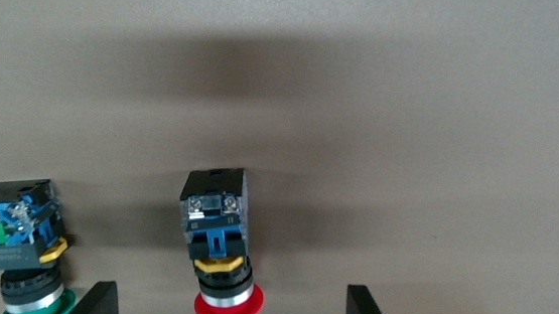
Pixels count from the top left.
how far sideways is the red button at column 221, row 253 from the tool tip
0.9 cm to the left.
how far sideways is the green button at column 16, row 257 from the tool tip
11.3 cm to the left.
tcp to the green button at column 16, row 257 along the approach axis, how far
3.4 cm.
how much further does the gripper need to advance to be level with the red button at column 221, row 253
2.7 cm.
